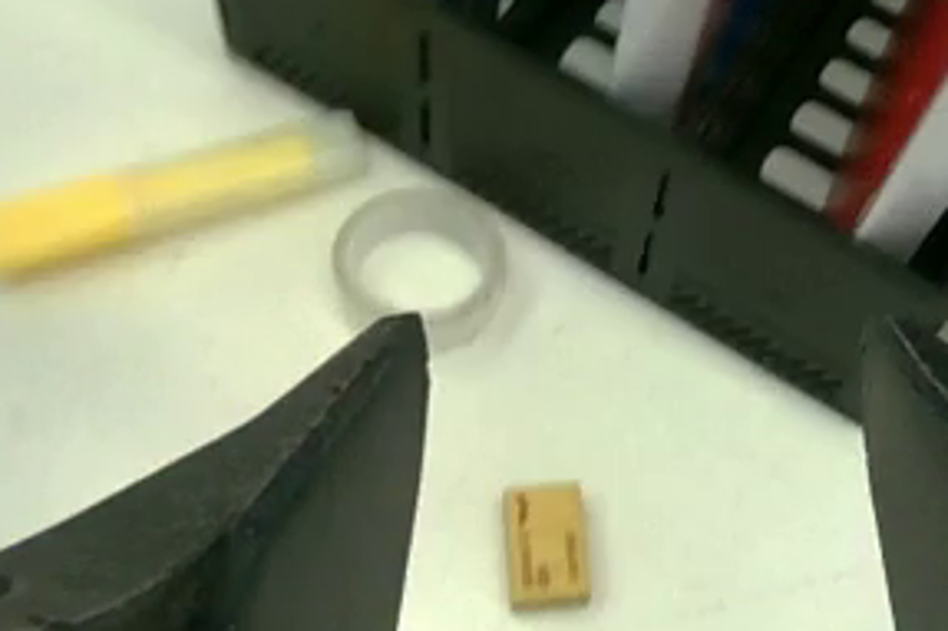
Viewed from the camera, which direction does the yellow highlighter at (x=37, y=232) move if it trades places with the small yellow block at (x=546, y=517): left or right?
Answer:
right
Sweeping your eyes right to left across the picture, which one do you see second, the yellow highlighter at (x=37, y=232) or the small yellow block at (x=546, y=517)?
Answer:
the yellow highlighter
